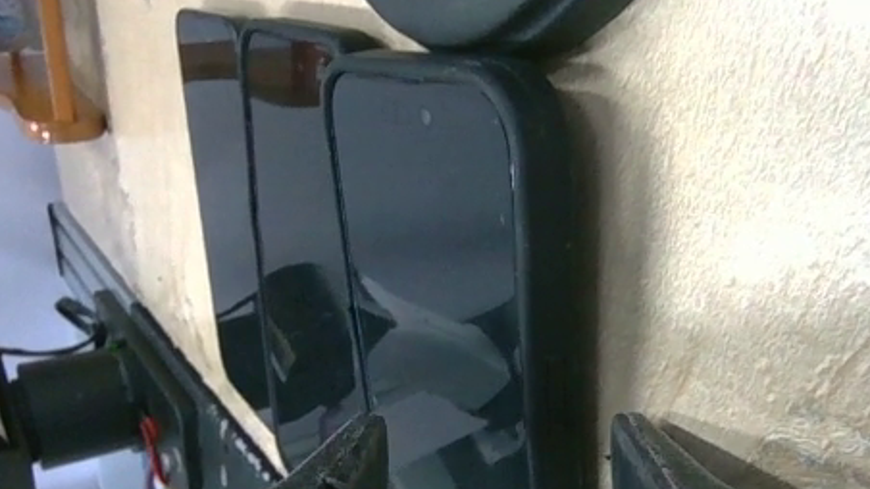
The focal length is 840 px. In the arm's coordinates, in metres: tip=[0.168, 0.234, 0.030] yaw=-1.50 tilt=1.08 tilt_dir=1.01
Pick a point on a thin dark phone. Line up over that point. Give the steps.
Thin dark phone: pixel (443, 122)
Going straight down, the gripper lands at: (533, 418)
Gap right in the picture ≈ -0.020 m
Gap up in the picture ≈ 0.052 m
Picture right, in the arm's axes = (cos(yaw), sin(yaw)) = (cos(-1.50), sin(-1.50)) = (0.071, -0.997)
Picture up, in the arm's axes = (-sin(yaw), cos(yaw)) = (0.997, 0.071)
Move = gap right · picture right + gap up · picture up = -0.020 · (0.071, -0.997) + 0.052 · (0.997, 0.071) = (0.050, 0.024) m
Goal = tip + move = (0.168, 0.234) + (0.050, 0.024) = (0.218, 0.258) m
Distance to move = √(0.050² + 0.024²) = 0.055 m
Lined up to begin with (within 0.02 m)? 0.055 ≥ 0.02, so no
